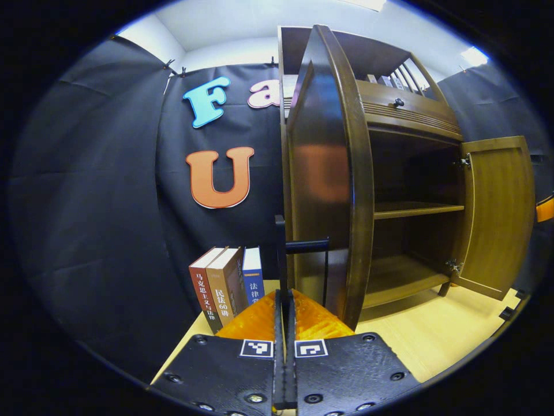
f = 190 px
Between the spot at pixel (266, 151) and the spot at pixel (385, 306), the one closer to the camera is the spot at pixel (385, 306).
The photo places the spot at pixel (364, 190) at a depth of 11cm.
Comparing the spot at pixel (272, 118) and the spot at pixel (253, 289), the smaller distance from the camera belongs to the spot at pixel (253, 289).
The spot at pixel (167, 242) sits 75cm from the camera.
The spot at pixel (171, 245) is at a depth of 75cm.
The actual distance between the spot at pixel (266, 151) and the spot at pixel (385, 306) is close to 79cm.
